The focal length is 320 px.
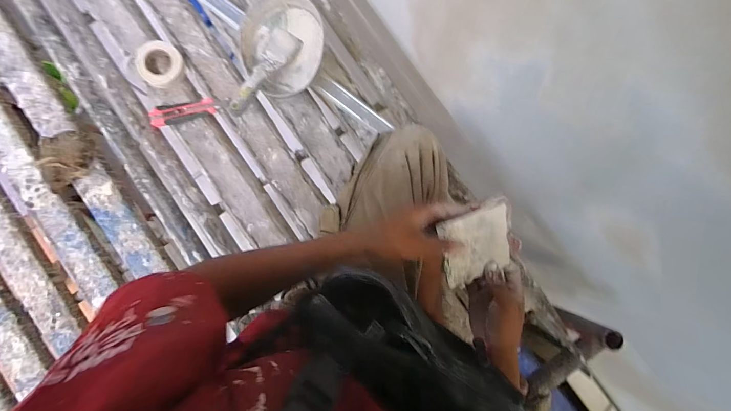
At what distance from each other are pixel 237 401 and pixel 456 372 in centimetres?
20.5

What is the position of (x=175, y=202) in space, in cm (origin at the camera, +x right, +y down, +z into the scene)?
(-37.8, -0.6, 63.5)

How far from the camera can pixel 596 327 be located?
629mm

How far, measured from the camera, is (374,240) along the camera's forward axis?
499 mm

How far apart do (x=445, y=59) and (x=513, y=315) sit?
1.714 feet

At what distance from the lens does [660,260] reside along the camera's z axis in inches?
20.40

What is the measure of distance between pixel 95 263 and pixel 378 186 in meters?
0.571

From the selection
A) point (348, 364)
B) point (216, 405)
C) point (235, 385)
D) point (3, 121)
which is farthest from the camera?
point (3, 121)

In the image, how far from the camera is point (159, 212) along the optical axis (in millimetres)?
633

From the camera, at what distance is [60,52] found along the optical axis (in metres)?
0.638

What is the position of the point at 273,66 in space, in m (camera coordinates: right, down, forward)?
(-0.178, -0.270, 0.617)

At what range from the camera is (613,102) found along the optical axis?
0.427 meters

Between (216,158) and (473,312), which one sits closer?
(473,312)

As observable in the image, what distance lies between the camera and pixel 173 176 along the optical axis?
0.645 m

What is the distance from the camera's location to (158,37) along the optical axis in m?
0.680

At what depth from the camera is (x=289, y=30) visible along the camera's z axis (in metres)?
0.620

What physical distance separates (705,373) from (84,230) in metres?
1.183

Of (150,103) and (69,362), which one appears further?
(150,103)

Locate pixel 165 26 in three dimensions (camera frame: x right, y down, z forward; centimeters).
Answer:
(-41.7, -37.4, 66.6)

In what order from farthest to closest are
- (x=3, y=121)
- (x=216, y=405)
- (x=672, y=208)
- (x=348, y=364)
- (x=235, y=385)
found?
1. (x=3, y=121)
2. (x=672, y=208)
3. (x=348, y=364)
4. (x=235, y=385)
5. (x=216, y=405)

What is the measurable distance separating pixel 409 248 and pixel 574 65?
34.8 cm

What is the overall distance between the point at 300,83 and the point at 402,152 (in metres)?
0.283

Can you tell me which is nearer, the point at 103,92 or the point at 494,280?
the point at 494,280
